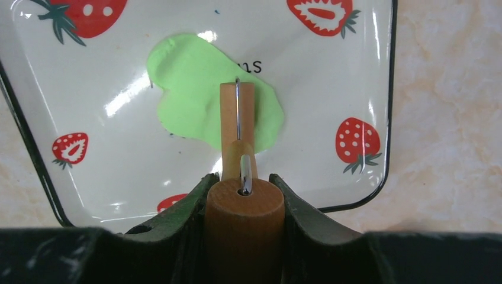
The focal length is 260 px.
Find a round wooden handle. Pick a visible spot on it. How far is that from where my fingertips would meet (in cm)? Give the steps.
Where the fingertips would meet: at (244, 179), depth: about 14.9 cm
Round wooden handle: at (244, 218), depth: about 8.8 cm
Ahead = object depth - fingertip depth = 8.8 - 14.9 = -6.1 cm
Right of the fingertips: about 0.2 cm
Down from the fingertips: about 0.5 cm
Total distance = sqrt(ahead^2 + right^2 + down^2) = sqrt((-6.1)^2 + 0.2^2 + 0.5^2) = 6.1 cm
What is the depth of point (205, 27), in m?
0.23
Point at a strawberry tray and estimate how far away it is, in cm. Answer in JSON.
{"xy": [117, 168], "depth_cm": 26.8}
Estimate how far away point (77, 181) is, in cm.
27.0
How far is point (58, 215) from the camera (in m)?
0.28
